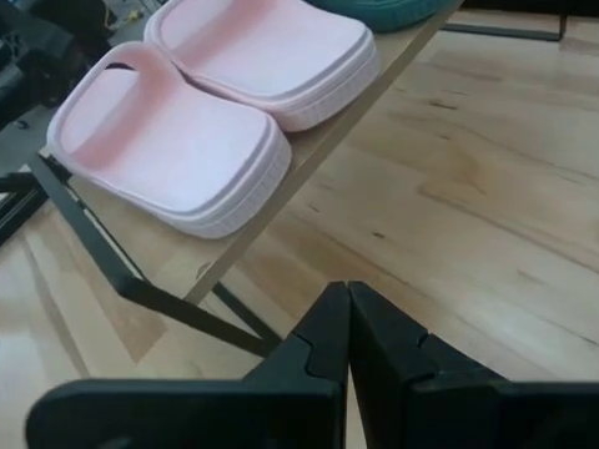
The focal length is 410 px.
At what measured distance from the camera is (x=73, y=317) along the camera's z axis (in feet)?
1.554

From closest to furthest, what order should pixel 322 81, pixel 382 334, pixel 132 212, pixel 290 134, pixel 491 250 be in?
pixel 382 334, pixel 322 81, pixel 290 134, pixel 132 212, pixel 491 250

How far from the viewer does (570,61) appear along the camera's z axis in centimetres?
37.0

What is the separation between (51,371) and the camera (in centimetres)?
43.9

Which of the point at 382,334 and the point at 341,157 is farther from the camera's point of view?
the point at 341,157

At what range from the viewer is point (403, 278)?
1.061ft

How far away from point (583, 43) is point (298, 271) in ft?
1.124

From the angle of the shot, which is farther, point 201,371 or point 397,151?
point 397,151

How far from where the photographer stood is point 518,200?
0.317 metres

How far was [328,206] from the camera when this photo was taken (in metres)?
0.399

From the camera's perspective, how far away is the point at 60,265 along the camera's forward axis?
1.781 ft

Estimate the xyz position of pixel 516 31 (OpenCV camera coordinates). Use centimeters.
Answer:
(22.7, -20.2, 42.0)

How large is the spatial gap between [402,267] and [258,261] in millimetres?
141

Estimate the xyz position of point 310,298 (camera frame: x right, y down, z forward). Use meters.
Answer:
(0.009, 0.064, 0.350)

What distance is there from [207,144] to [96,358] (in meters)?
0.316

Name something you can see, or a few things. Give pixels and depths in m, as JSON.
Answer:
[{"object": "pink slides", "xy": [220, 112], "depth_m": 0.231}]

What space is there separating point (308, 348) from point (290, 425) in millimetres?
32

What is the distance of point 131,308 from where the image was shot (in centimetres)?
43.9
